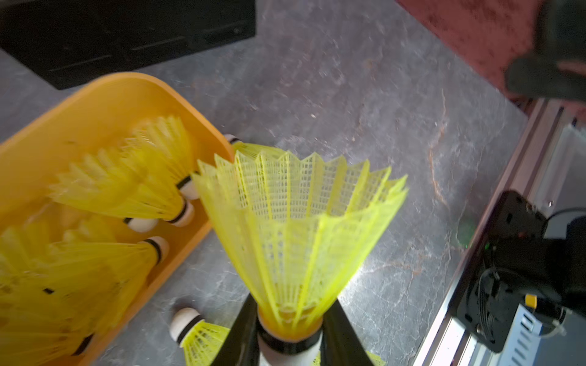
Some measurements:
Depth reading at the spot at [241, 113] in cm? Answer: 27.4
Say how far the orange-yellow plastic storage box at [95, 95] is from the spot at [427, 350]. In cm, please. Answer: 43.7
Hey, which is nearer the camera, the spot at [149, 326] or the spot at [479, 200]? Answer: spot at [149, 326]
